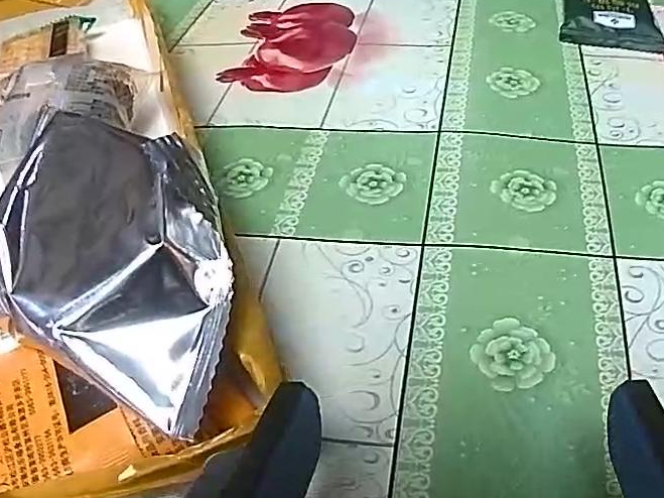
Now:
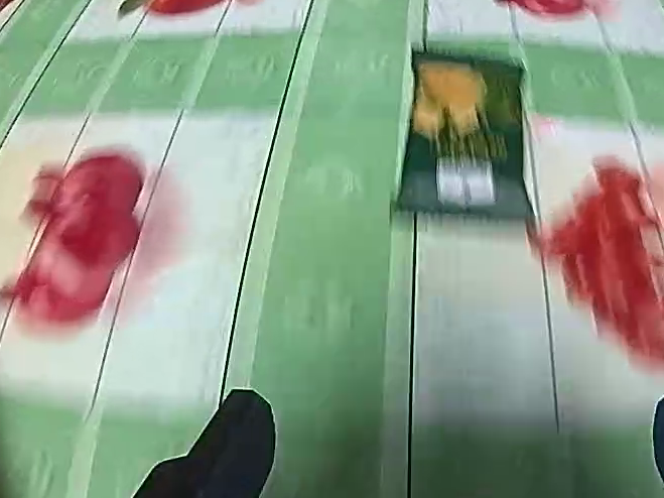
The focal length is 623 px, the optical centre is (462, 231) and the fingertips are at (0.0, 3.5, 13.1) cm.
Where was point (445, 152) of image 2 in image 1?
[597, 7]
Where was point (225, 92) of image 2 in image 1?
out of view
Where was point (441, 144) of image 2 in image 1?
[592, 3]
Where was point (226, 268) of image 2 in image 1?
[433, 62]
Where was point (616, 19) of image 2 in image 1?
out of view
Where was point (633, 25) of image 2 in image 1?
out of view
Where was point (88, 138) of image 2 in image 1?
out of view
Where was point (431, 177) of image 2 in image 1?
[589, 17]
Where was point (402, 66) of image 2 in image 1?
out of view
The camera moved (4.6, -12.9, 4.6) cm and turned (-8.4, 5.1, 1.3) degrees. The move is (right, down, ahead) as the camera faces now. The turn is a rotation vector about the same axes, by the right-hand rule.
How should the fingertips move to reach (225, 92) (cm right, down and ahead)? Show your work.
Same point in image 1: out of view, so can't triangulate
Estimated depth ≈ 26.4 cm
Right of the camera ≈ -10.8 cm
Down from the camera ≈ -6.3 cm
From the fingertips = (right, down, depth) − fingertips = (-10.8, -6.3, 26.4) − (0.0, 3.5, 13.1) = (-10.8, -9.8, 13.3) cm
Between the fingers? no
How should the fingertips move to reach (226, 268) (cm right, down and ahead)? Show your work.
Same point in image 1: (433, 62)
Lens distortion: small
With the camera's turn undone = (433, 62) rotated by (8.4, -5.1, -1.3) degrees = (369, -42)
Disparity in y = -42 − 268 = -310 px
Pixels from centre = -42 − 231 = -273 px
Depth = (focal length × move down − pixels from centre × move ahead) ÷ disparity = (623 × (-12.9) − (-273) × 4.6) ÷ (-310) = (-8036.7 − (-1255.8)) ÷ (-310) = -6780.9 ÷ (-310) = 21.9 cm
Right of the camera ≈ -8.7 cm
Down from the camera ≈ 1.4 cm
From the fingertips = (right, down, depth) − fingertips = (-8.7, 1.4, 21.9) − (0.0, 3.5, 13.1) = (-8.7, -2.1, 8.8) cm
Between the fingers? no
